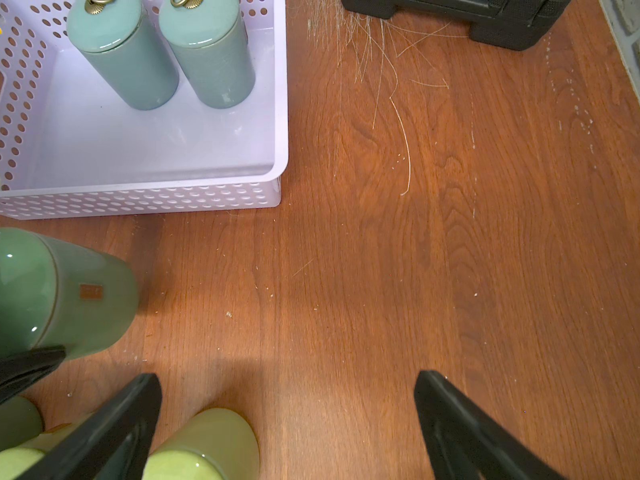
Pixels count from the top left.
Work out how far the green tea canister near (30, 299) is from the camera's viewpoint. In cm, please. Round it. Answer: Its depth is about 13 cm.
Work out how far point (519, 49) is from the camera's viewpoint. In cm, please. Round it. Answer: Its depth is about 33 cm.
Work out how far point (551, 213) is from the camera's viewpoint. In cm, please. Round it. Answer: Its depth is about 29 cm.
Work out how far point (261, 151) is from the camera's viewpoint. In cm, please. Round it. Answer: Its depth is about 30 cm.
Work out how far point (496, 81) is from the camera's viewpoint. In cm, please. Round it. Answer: Its depth is about 33 cm.
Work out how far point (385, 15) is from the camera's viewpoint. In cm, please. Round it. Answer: Its depth is about 34 cm.
